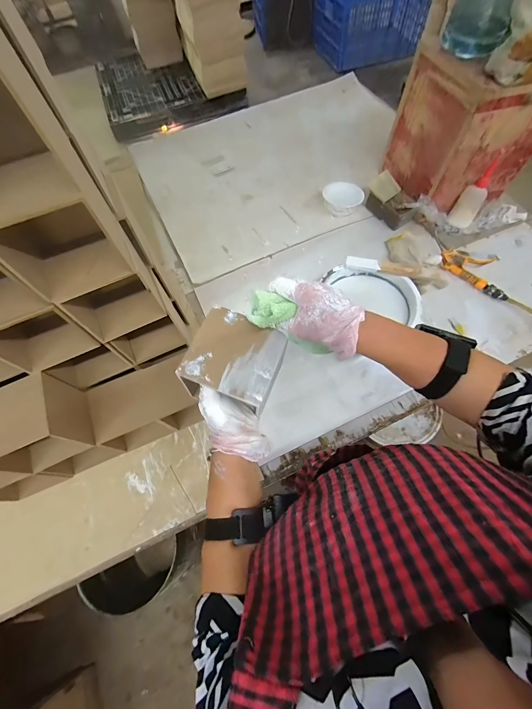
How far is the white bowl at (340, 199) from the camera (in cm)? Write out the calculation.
Edge pixels: (322, 195), (365, 195)
Physical size ≈ 12.2 cm
Apparent size = 365 - 322 = 43 px
Focal length ≈ 300 px
Distance from the camera = focal length * physical size / apparent size = 300 * 12.2 / 43 = 85.1 cm
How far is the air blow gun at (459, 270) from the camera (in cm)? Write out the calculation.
Edge pixels: (441, 262), (508, 297)
Physical size ≈ 19.4 cm
Apparent size = sqrt((508 - 441)^2 + (297 - 262)^2) = 76 px
Distance from the camera = focal length * physical size / apparent size = 300 * 19.4 / 76 = 76.6 cm
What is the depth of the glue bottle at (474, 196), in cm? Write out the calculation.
Edge pixels: (500, 155), (454, 227)
Physical size ≈ 22.0 cm
Apparent size = sqrt((500 - 454)^2 + (227 - 155)^2) = 85 px
Distance from the camera = focal length * physical size / apparent size = 300 * 22.0 / 85 = 77.6 cm
